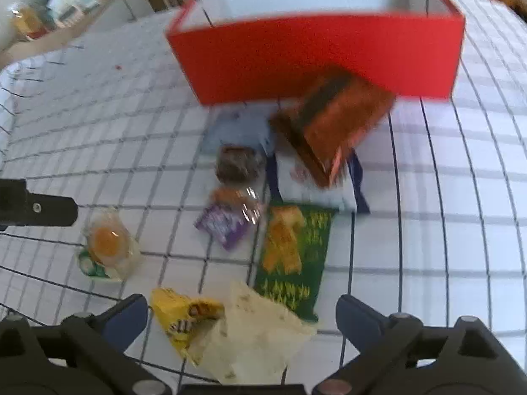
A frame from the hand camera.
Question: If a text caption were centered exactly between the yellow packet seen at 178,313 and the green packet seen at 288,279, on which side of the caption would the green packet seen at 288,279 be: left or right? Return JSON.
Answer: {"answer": "right"}

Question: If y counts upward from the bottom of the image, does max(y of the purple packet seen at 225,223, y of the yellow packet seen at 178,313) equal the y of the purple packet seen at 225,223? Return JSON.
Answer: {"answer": "yes"}

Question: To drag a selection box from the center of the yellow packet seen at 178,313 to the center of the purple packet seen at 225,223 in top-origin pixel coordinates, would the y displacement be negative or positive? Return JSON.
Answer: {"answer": "negative"}

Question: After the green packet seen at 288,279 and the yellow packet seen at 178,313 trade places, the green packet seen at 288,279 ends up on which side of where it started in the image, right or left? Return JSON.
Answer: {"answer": "left"}

